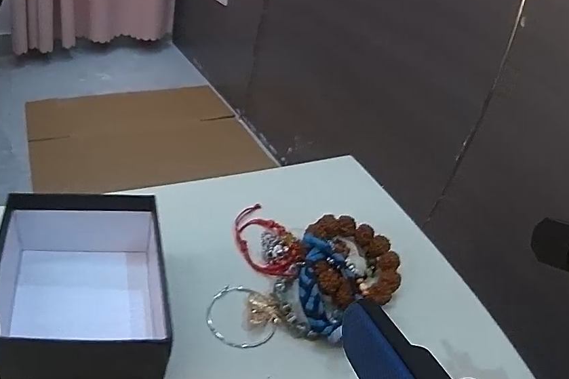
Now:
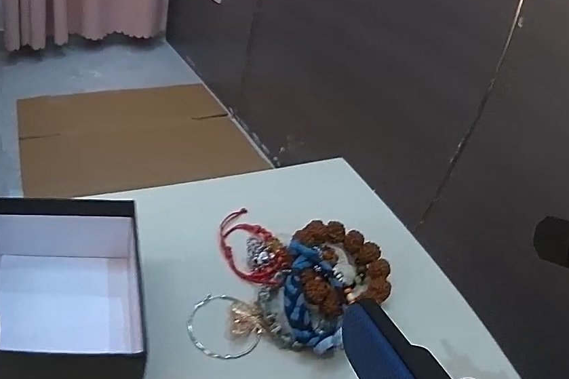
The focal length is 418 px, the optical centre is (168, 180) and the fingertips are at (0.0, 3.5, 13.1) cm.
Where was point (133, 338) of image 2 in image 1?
[156, 328]
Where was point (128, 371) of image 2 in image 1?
[154, 356]
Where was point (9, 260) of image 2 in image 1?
[30, 255]
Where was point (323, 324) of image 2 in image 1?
[336, 313]
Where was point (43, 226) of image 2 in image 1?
[66, 221]
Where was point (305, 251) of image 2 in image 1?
[318, 243]
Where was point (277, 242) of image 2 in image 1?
[291, 236]
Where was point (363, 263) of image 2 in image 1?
[374, 256]
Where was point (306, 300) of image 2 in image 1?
[320, 291]
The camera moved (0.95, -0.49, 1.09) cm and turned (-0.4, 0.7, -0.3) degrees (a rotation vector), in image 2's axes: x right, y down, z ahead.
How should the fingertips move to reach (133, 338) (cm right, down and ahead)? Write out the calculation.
In image 1: (156, 328)
Lens distortion: too large to triangulate
Estimated depth ≈ 24.1 cm
Right of the camera ≈ -2.1 cm
Down from the camera ≈ 9.6 cm
Offset = (right, down, depth) - fingertips = (-2.1, 9.6, 24.1) - (0.0, 3.5, 13.1) = (-2.1, 6.1, 11.0) cm
Between the fingers? no
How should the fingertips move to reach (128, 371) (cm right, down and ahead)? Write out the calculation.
In image 1: (154, 356)
Lens distortion: too large to triangulate
Estimated depth ≈ 20.0 cm
Right of the camera ≈ -2.1 cm
Down from the camera ≈ 9.9 cm
Offset = (right, down, depth) - fingertips = (-2.1, 9.9, 20.0) - (0.0, 3.5, 13.1) = (-2.1, 6.4, 6.9) cm
Between the fingers? no
